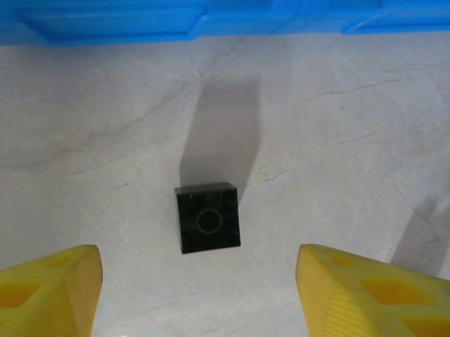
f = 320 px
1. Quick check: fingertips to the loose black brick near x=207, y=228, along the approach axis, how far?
about 6cm
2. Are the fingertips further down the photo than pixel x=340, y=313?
no
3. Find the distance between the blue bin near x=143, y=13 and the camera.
about 13cm
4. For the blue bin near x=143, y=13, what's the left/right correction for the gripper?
2cm to the left
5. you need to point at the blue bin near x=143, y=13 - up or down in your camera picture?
up
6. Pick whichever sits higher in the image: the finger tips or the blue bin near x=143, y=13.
the blue bin near x=143, y=13
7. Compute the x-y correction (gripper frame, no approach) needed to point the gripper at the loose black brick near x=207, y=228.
1cm to the right, 4cm down
